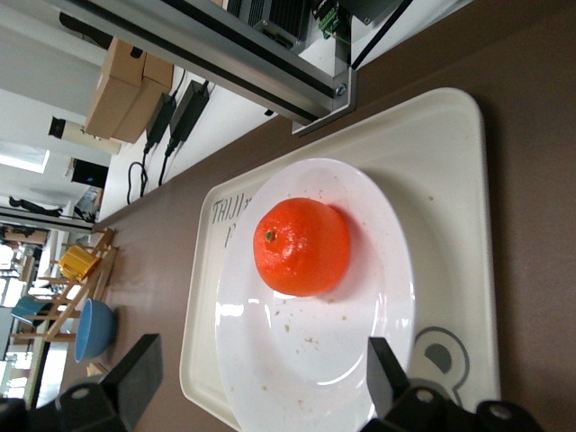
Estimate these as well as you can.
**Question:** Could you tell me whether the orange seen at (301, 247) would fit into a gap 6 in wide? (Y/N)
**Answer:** Y

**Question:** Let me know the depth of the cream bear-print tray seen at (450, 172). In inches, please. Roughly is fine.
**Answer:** around 9 in

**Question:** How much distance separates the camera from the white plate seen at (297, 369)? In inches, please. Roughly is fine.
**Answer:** around 11 in

